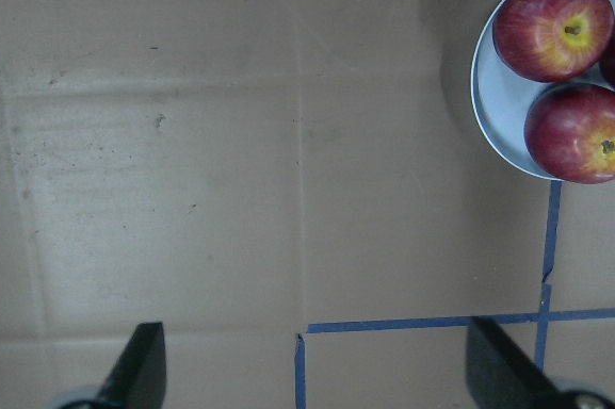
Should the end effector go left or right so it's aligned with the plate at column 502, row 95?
Right
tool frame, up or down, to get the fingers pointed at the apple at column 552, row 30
Up
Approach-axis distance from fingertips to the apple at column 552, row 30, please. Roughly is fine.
20 cm
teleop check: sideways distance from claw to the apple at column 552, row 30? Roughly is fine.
18 cm to the right
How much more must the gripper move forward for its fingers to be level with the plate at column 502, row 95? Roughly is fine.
27 cm
